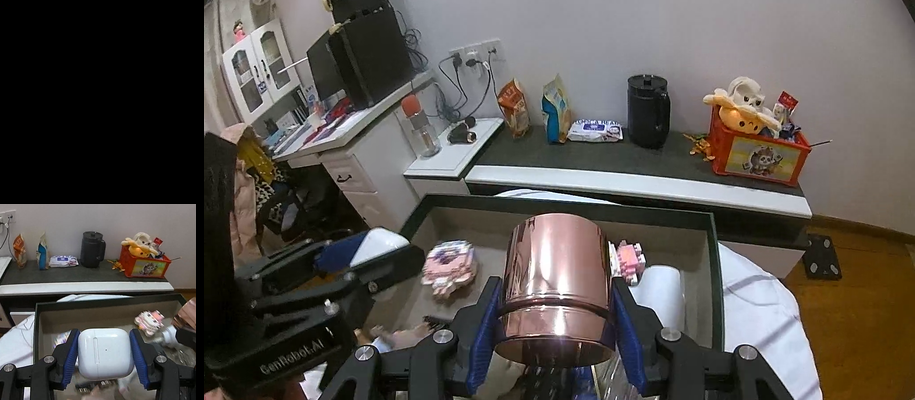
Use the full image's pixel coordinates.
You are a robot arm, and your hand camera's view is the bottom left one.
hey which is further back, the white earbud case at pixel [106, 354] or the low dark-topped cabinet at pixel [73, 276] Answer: the low dark-topped cabinet
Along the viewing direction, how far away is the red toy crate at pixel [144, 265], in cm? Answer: 89.1 cm
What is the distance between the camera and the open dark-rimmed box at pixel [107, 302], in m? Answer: 0.232 m
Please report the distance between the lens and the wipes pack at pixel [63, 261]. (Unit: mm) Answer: 925 mm
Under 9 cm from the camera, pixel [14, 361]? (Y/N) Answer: N
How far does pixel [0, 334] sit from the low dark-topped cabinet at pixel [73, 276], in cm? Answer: 76.8 cm
